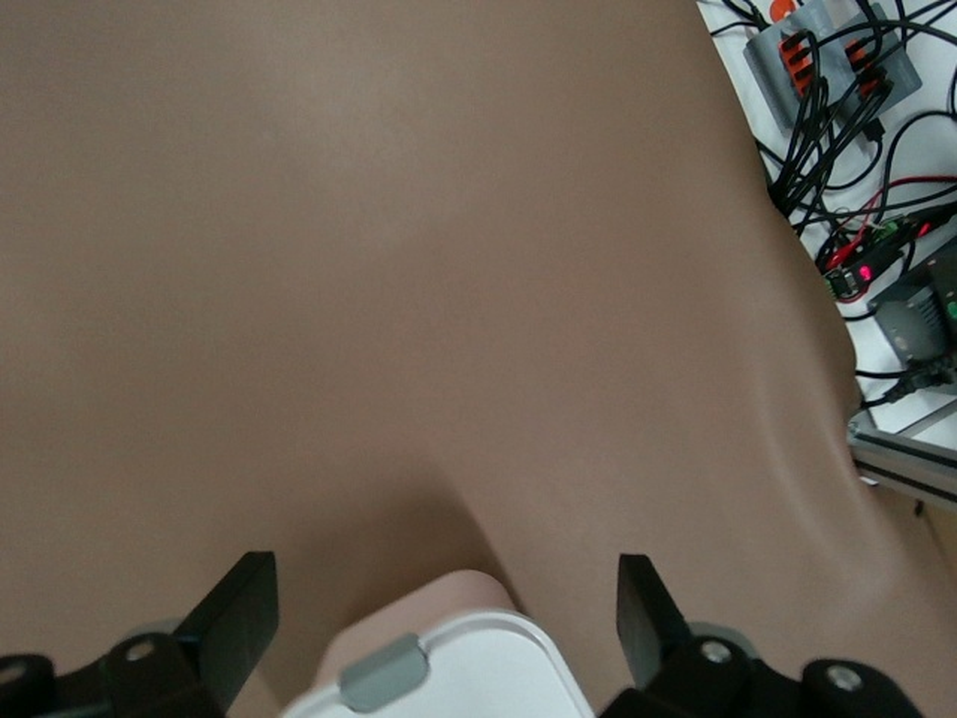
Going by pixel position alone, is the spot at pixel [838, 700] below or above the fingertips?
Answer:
below
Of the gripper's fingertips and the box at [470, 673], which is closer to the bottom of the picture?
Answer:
the box at [470, 673]
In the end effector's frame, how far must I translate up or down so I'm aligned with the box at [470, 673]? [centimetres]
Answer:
19.1cm down
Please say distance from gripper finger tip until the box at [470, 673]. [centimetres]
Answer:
31.4cm
